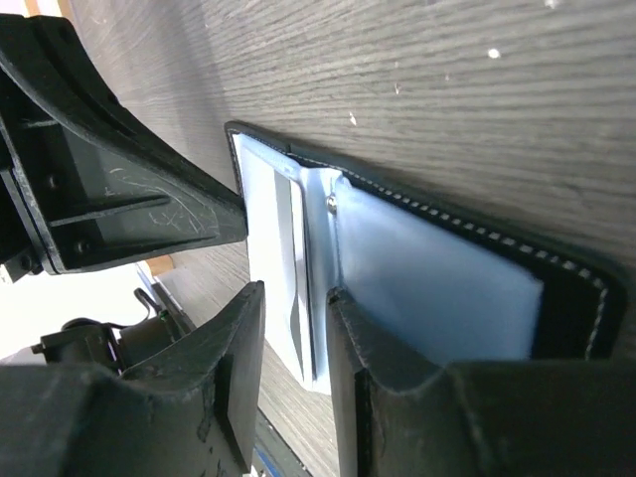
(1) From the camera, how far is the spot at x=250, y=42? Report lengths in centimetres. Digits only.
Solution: 15.0
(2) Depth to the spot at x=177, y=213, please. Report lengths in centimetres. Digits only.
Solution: 17.6
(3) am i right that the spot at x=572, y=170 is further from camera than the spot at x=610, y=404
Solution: Yep
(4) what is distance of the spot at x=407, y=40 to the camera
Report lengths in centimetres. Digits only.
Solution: 9.2
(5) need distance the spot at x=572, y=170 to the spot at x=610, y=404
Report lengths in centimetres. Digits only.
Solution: 5.0
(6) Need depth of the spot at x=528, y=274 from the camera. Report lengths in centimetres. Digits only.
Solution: 8.0
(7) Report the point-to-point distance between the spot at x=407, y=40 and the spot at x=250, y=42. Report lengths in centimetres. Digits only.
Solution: 7.7
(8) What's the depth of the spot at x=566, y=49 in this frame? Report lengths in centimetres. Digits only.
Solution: 6.7
